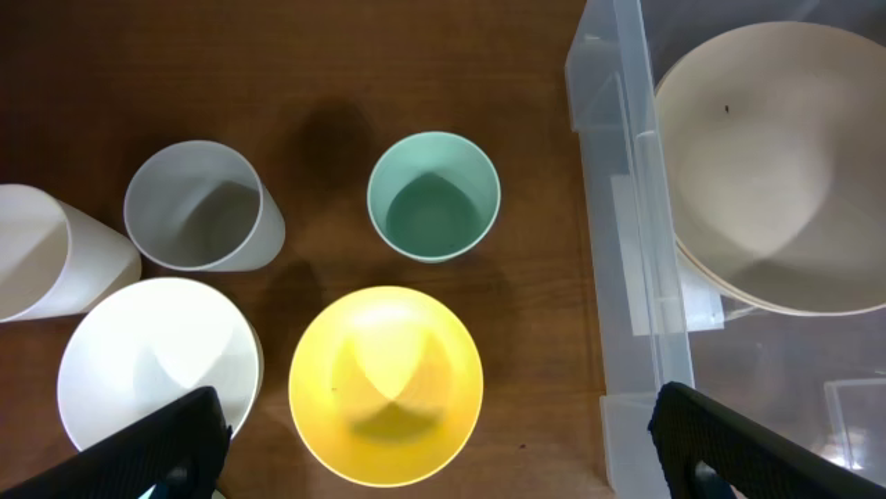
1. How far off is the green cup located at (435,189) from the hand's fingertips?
25.5cm.
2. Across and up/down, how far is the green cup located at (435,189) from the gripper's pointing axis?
Left by 0.6cm and down by 3.5cm.
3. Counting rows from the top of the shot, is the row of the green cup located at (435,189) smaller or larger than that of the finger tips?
Smaller.
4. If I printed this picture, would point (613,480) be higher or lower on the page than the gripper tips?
Lower.
